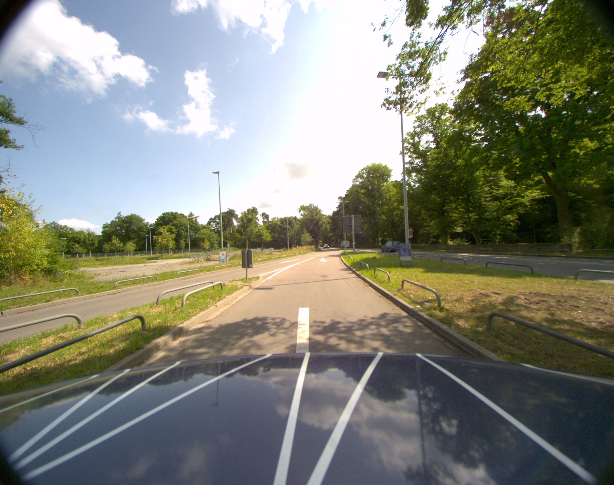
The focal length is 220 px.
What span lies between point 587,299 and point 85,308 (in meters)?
13.4

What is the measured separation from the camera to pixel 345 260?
1812 cm

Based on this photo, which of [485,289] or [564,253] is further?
[564,253]

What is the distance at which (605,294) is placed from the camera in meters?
5.17

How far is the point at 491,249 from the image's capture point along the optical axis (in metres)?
21.6

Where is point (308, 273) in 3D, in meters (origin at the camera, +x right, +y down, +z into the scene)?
(0.01, 1.61, 12.02)

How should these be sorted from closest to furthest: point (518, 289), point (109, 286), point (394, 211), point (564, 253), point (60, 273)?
point (518, 289), point (109, 286), point (60, 273), point (564, 253), point (394, 211)

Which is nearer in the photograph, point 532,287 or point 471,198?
point 532,287

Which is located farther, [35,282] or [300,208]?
[300,208]

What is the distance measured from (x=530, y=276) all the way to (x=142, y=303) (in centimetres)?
1349

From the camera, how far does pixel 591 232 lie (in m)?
15.3

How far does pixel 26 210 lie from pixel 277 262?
1553cm

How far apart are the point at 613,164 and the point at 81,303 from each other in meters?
31.0

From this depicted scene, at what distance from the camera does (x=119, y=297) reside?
27.9ft

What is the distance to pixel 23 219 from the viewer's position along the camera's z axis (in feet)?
34.2

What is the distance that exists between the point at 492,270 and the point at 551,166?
18060 mm

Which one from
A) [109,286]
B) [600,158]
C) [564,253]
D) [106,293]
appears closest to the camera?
[106,293]

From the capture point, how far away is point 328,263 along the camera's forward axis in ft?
60.2

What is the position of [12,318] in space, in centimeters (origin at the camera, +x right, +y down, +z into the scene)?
(-850, 211, 620)

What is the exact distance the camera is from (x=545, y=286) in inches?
239

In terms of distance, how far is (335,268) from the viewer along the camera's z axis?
14.1m

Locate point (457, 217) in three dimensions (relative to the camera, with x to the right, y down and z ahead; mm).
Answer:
(18693, -3415, 27031)

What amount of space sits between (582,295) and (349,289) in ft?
18.7
